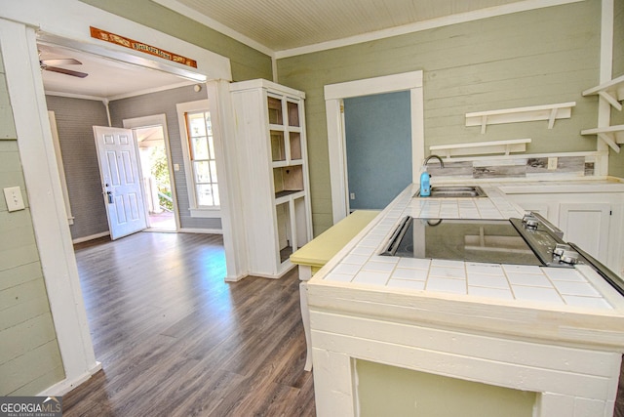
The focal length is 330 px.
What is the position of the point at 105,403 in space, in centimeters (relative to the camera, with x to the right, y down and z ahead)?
(-112, 106, 180)

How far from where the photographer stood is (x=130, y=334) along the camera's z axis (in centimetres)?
252

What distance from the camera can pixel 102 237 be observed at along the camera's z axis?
233 inches

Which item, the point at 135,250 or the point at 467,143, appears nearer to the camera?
the point at 467,143

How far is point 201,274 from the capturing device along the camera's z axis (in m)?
3.73

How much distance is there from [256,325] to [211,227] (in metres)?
3.56

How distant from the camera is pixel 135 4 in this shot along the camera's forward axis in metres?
2.33

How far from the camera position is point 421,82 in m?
3.42

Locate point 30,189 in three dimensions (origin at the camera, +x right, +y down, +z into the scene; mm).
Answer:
(-1508, -99, 1768)

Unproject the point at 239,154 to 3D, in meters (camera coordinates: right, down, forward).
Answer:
(-0.75, -0.55, 3.39)

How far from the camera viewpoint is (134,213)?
6168mm

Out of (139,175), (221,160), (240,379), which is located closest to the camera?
(240,379)

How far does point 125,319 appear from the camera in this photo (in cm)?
276

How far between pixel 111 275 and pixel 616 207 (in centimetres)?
495

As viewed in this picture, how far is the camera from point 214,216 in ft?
18.7

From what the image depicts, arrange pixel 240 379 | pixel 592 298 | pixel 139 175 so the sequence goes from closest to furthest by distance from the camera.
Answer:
pixel 592 298 < pixel 240 379 < pixel 139 175

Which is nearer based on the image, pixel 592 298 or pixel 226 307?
pixel 592 298

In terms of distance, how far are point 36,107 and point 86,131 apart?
15.7ft

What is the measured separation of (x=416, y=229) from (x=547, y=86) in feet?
8.64

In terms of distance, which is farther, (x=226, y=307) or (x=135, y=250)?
(x=135, y=250)

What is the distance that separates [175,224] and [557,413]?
613 centimetres

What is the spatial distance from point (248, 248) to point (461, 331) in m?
2.97

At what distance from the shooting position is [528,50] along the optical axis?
9.98 feet
